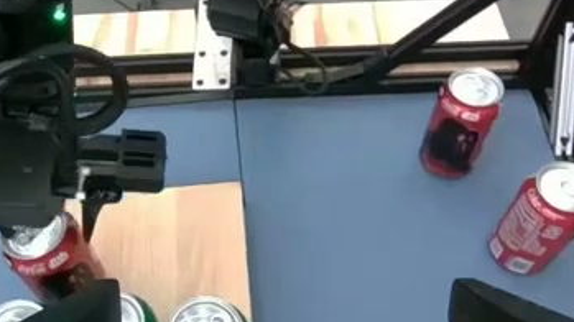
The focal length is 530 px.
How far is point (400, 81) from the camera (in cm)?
70.0
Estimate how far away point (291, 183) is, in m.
0.640
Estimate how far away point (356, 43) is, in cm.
75.9
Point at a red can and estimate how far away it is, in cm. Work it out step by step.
Pixel: (471, 92)
Opposite edges: (445, 176), (479, 68)
Size in the image = sqrt((479 - 445)^2 + (176 - 68)^2) = 113 px
Real size: about 12.5 cm
Distance = focal length * real size / size in the image = 530 * 12.5 / 113 = 58.6 cm
